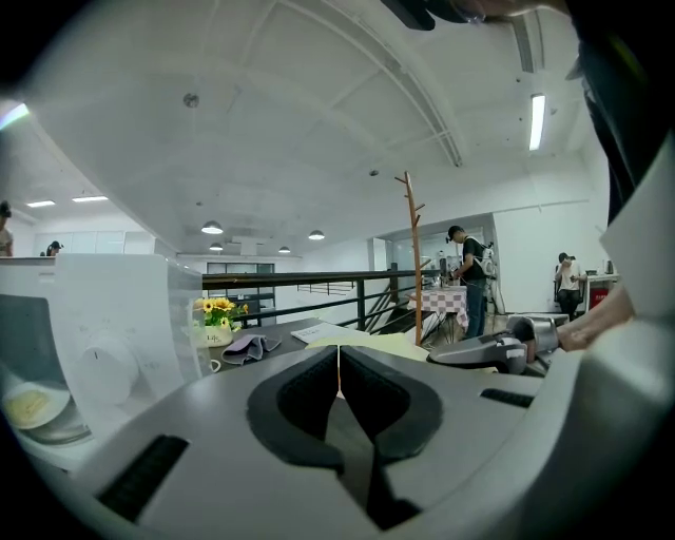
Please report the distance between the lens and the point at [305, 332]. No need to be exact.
Approximately 25 in.
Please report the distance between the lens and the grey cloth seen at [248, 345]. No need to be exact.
Approximately 17 in.
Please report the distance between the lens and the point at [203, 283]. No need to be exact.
Approximately 25 in.
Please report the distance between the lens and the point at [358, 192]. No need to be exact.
Approximately 178 in.
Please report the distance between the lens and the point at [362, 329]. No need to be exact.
Approximately 53 in.
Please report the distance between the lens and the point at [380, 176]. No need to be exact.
Approximately 149 in.
